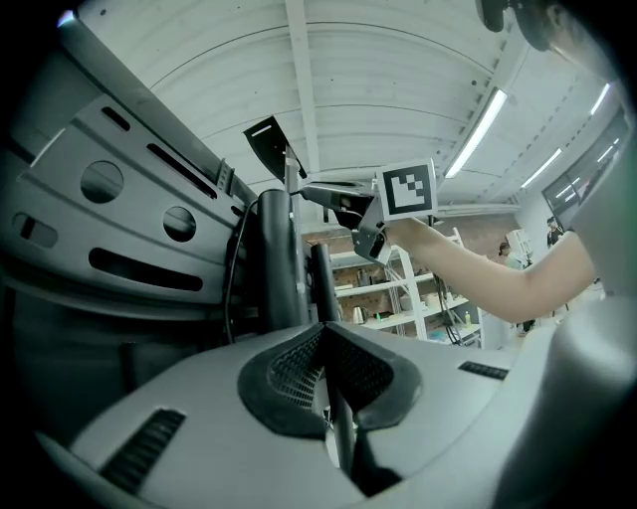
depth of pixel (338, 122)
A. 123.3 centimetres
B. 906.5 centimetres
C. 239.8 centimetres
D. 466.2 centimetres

A

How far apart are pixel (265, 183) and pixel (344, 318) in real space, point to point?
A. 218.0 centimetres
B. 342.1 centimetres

A

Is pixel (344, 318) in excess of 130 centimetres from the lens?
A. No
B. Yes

B

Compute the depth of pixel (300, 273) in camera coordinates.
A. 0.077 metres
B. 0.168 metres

B

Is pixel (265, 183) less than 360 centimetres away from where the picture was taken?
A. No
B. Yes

B

